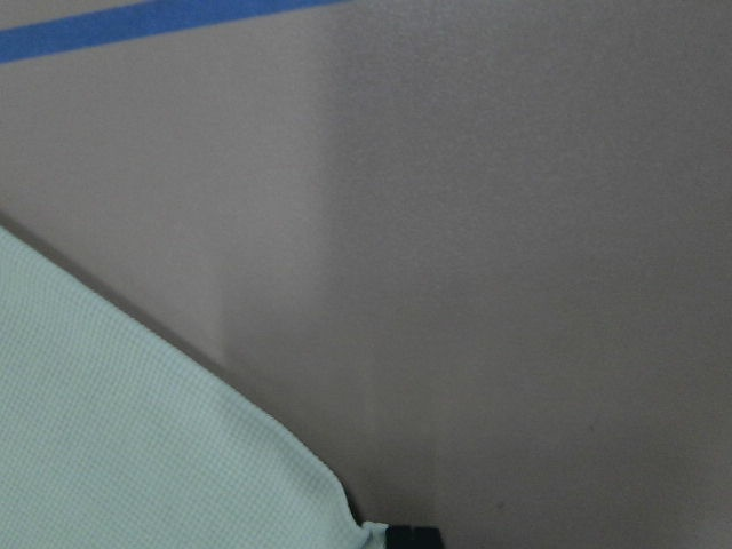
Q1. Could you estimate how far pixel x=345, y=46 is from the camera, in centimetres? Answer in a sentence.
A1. From the lens, pixel x=345, y=46 is about 14.6 cm away.

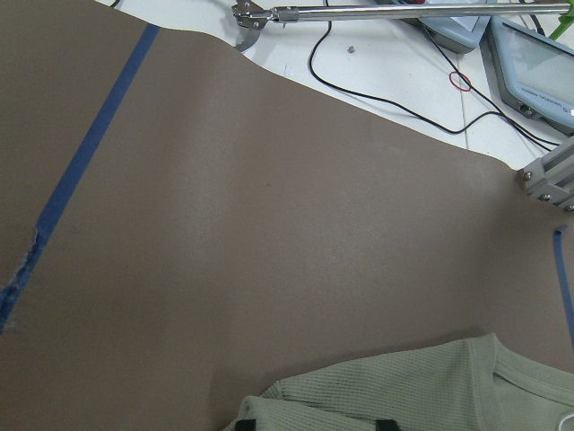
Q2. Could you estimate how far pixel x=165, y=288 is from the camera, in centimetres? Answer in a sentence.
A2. From the lens, pixel x=165, y=288 is about 24.2 cm away.

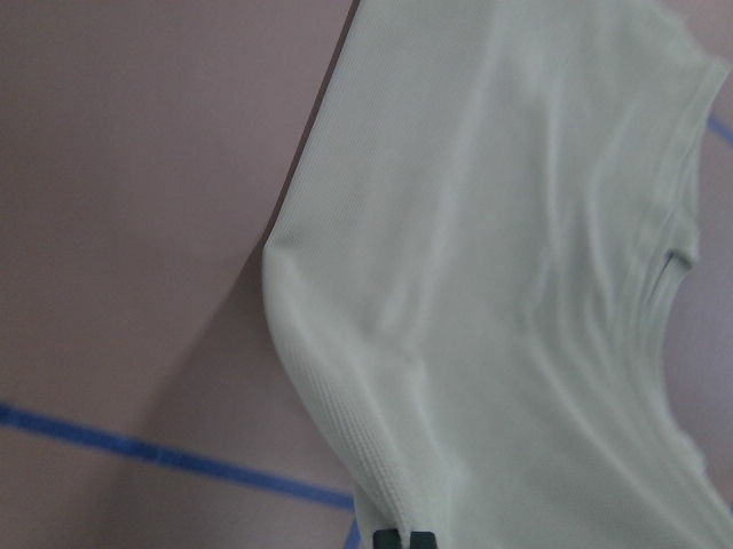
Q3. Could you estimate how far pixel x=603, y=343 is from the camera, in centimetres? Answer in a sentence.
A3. From the lens, pixel x=603, y=343 is about 44.6 cm away.

